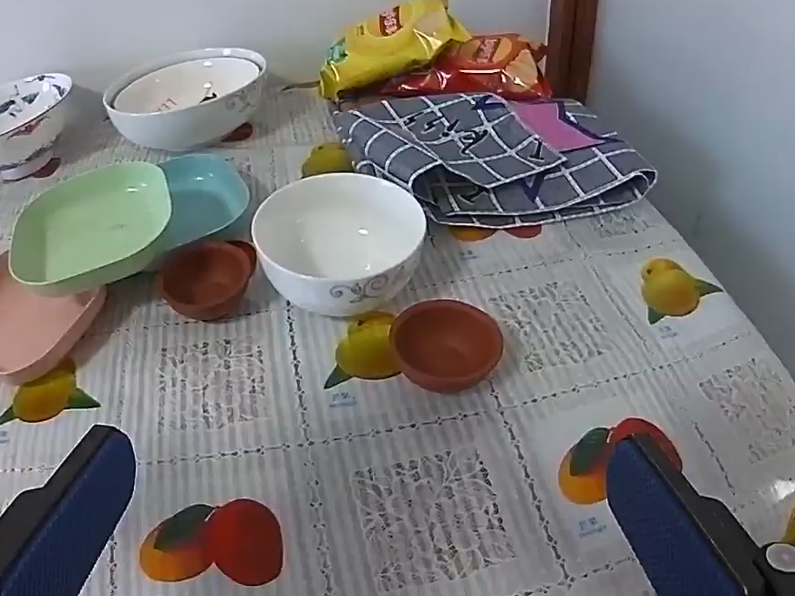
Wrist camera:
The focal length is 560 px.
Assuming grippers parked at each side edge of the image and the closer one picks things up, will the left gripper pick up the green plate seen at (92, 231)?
yes
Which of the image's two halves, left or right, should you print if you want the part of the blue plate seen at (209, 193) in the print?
left
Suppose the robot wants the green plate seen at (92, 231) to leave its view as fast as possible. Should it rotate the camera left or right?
right
